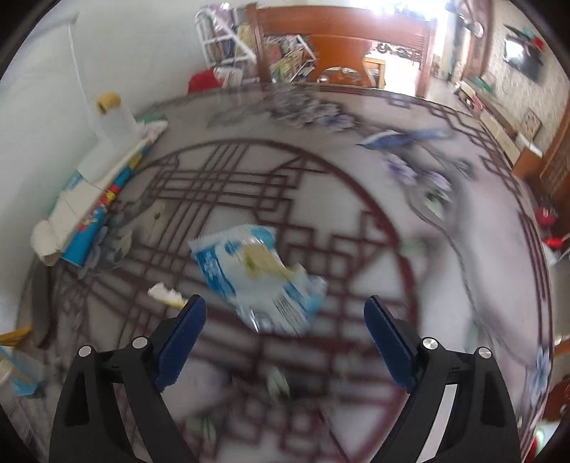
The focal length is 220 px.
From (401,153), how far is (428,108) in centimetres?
21.2

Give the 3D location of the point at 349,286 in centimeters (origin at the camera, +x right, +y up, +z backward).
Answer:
(4.7, -3.4, -15.4)

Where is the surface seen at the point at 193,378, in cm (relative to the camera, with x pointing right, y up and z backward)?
(-6.8, -10.2, -12.9)

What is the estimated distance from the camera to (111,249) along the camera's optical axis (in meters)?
0.20

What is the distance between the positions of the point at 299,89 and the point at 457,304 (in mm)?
425

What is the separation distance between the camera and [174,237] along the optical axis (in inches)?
7.75

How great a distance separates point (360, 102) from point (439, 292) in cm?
32.3

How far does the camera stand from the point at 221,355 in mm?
137

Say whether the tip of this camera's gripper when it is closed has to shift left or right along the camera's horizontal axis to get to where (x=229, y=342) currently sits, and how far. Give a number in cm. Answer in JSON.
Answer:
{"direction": "left", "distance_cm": 4.1}

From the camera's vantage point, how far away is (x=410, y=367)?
0.198 feet

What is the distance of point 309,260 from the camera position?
0.556ft

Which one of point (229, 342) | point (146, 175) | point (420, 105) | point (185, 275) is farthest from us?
point (420, 105)

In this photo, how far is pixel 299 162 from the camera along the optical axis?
0.755ft

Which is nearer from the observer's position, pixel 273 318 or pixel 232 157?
pixel 273 318

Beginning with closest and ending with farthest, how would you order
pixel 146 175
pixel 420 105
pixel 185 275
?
pixel 185 275 → pixel 146 175 → pixel 420 105

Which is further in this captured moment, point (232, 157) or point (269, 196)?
point (232, 157)

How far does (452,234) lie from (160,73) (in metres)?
0.87

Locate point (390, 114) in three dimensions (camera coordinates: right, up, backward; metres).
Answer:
(0.170, 0.203, -0.281)

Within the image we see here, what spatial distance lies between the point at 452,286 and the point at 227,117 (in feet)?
1.25

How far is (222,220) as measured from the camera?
0.20 metres

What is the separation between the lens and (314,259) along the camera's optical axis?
16.9cm

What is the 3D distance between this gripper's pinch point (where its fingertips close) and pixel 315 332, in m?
0.04

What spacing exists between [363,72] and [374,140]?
0.28 m

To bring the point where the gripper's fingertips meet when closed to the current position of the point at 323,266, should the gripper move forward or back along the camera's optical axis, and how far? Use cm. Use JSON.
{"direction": "forward", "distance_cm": 3.6}

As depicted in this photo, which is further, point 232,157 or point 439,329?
point 232,157

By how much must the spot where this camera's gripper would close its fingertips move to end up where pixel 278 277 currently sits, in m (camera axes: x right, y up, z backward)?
(-0.005, 0.014, 0.000)

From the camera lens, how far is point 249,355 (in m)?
0.14
